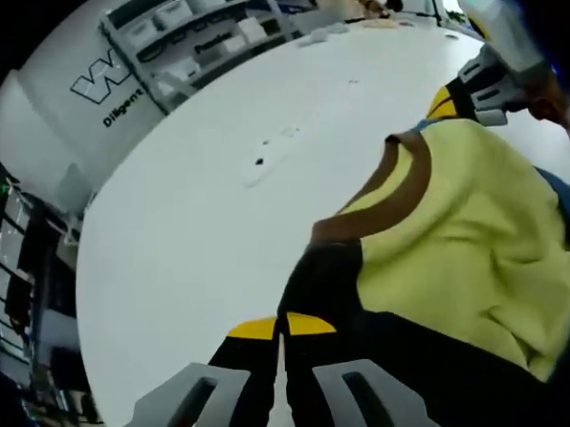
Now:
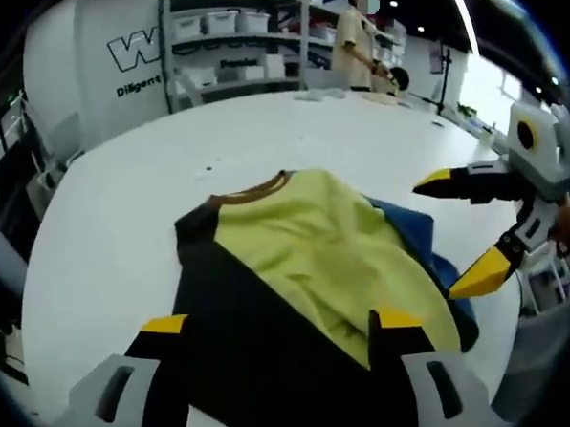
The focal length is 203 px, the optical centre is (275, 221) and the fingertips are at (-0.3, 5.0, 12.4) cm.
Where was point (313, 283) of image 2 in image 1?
[505, 313]
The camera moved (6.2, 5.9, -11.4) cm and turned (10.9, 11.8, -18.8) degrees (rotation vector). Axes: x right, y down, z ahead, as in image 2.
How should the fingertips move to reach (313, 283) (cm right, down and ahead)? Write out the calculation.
In image 1: (505, 313)
Lens distortion: too large to triangulate
Depth ≈ 18.1 cm
Right of the camera ≈ 3.5 cm
Down from the camera ≈ 5.7 cm
Offset = (right, down, depth) - fingertips = (3.5, 5.7, 18.1) - (-0.3, 5.0, 12.4) = (3.8, 0.7, 5.7) cm
Between the fingers? no
